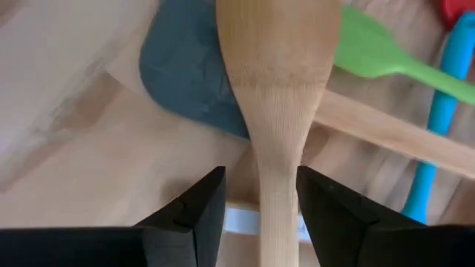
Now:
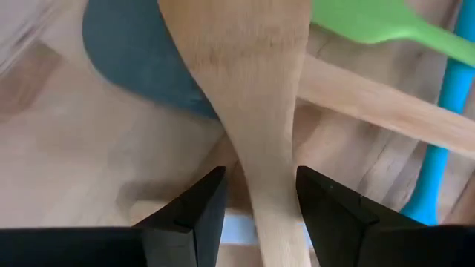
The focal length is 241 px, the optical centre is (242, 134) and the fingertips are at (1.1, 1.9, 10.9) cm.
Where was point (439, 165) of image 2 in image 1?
[428, 177]
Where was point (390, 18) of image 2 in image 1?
[385, 58]
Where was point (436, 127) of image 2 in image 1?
[425, 147]
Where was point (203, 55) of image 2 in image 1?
[246, 78]
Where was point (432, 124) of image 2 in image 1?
[421, 144]
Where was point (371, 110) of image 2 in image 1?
[371, 132]
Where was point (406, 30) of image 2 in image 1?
[398, 66]
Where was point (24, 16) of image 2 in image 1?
[94, 52]
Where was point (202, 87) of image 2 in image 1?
[239, 103]
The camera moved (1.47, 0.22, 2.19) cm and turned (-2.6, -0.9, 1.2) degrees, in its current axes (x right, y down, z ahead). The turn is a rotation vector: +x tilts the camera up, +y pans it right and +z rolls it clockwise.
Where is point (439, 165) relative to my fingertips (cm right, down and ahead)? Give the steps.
Same point in image 1: (428, 177)
Lens distortion: small
Corrected for the turn = (428, 177) rotated by (2.6, 0.9, -1.2) degrees = (434, 162)
Shift in x = 434 - 439 = -5 px, too small to triangulate
Estimated depth ≈ 11.4 cm
Right of the camera = (x - centre x) * depth / focal length = (439 - 242) * 11.4 / 241 = 9.3 cm
Down from the camera = (y - centre y) * depth / focal length = (165 - 134) * 11.4 / 241 = 1.5 cm
From the fingertips = (right, down, depth) - fingertips = (9.3, 1.5, 11.4) - (1.1, 1.9, 10.9) = (8.2, -0.4, 0.5) cm
Is that point where the fingertips would close? no
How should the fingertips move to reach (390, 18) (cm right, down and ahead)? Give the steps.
Same point in image 1: (385, 58)
Lens distortion: small
Corrected for the turn = (385, 58) rotated by (2.6, 0.9, -1.2) degrees = (391, 42)
Shift in y = 42 - 18 = 24 px
Pixels from centre = 42 - 134 = -92 px
Depth = (focal length * move down - pixels from centre * move ahead) / shift = (241 * 0.22 - (-92) * 2.19) / 24 = (53.02 - (-201.48)) / 24 = 254.5 / 24 = 10.6 cm
Right of the camera = (x - centre x) * depth / focal length = (390 - 242) * 10.6 / 241 = 6.5 cm
Down from the camera = (y - centre y) * depth / focal length = (18 - 134) * 10.6 / 241 = -5.1 cm
From the fingertips = (right, down, depth) - fingertips = (6.5, -5.1, 10.6) - (1.1, 1.9, 10.9) = (5.4, -7.0, -0.3) cm
Is that point where the fingertips would close? no
